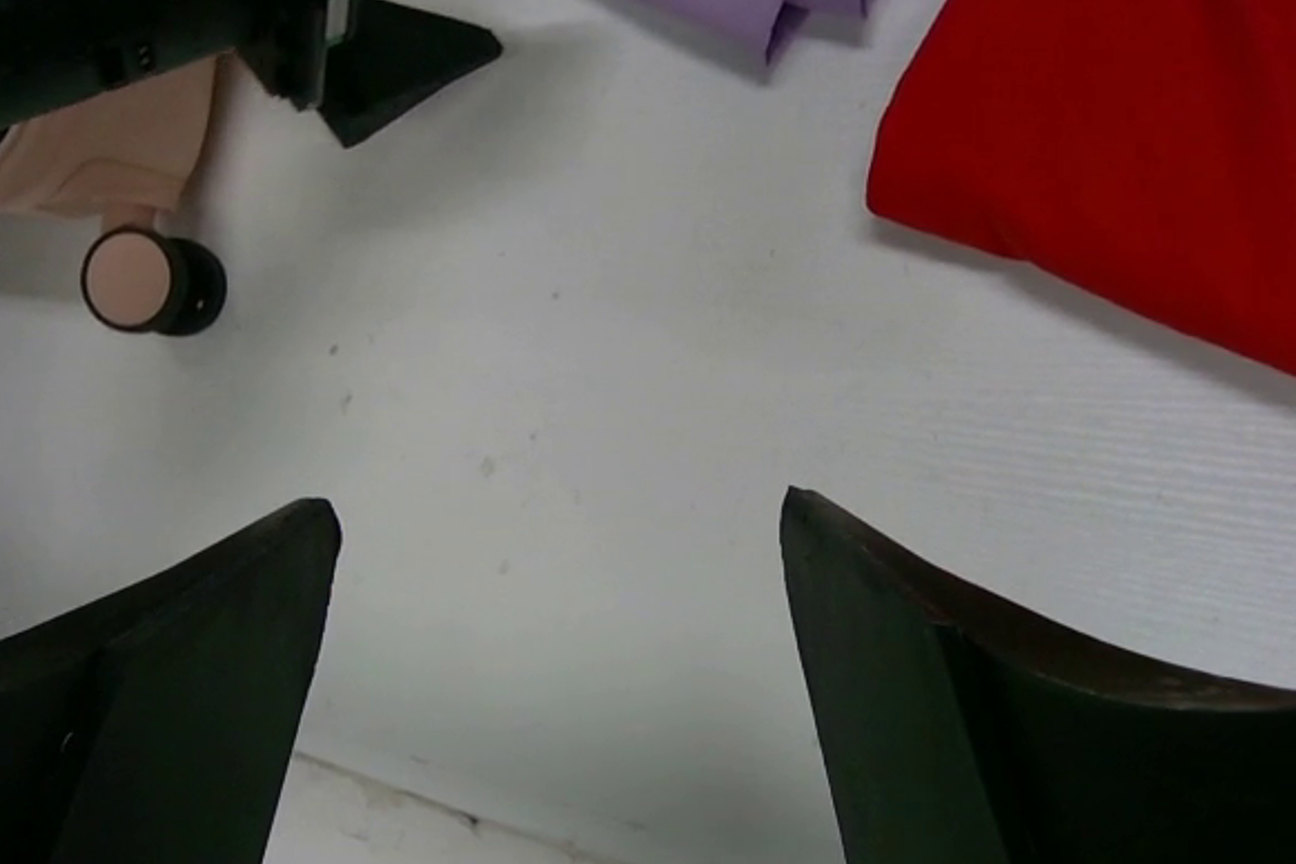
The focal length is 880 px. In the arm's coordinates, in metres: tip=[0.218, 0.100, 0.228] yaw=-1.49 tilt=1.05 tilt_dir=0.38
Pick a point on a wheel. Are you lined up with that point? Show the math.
Wheel: at (145, 281)
Spot straight below the gripper: (831, 494)
Offset right in the picture: about -0.318 m
Offset up in the picture: about 0.108 m
Picture right, in the arm's axes = (cos(yaw), sin(yaw)) = (cos(-1.49), sin(-1.49)) = (0.081, -0.997)
Picture up, in the arm's axes = (-sin(yaw), cos(yaw)) = (0.997, 0.081)
Move = offset right * picture right + offset up * picture up = -0.318 * (0.081, -0.997) + 0.108 * (0.997, 0.081) = (0.082, 0.326) m
Goal = tip + move = (0.218, 0.100) + (0.082, 0.326) = (0.300, 0.426) m
Distance to move = sqrt(0.082^2 + 0.326^2) = 0.336 m
Lined up (within 0.02 m)? 0.336 >= 0.02, so no
